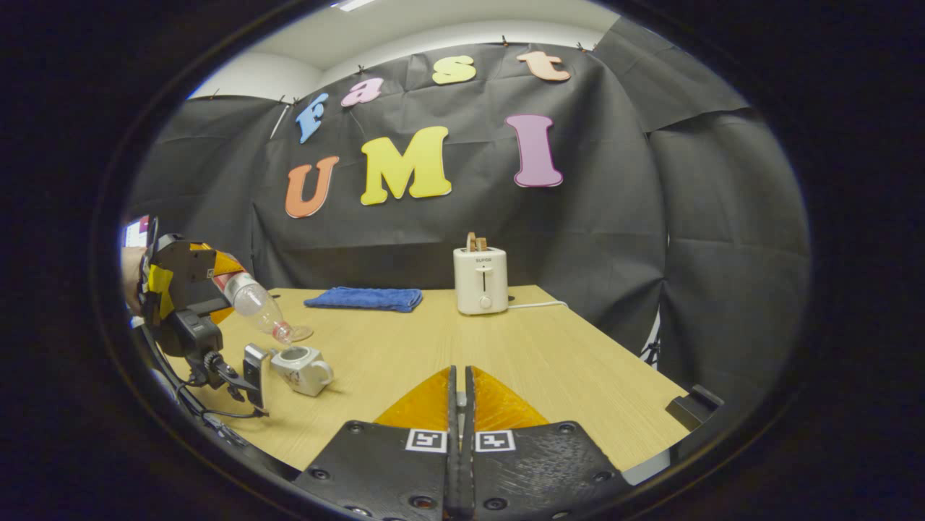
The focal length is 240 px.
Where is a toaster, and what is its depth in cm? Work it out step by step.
Location: (480, 280)
Endpoints: (454, 275), (507, 271)
Span in pixels = √((507 - 454)² + (275 - 271)²) = 53 px
Physical span ≈ 12.9 cm
Distance from the camera = focal length · physical span / span in pixels = 240 · 12.9 / 53 = 58.4 cm
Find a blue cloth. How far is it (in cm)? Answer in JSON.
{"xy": [365, 298], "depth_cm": 68.3}
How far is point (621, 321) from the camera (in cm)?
72.5
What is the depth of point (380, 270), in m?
0.90
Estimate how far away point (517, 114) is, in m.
0.62
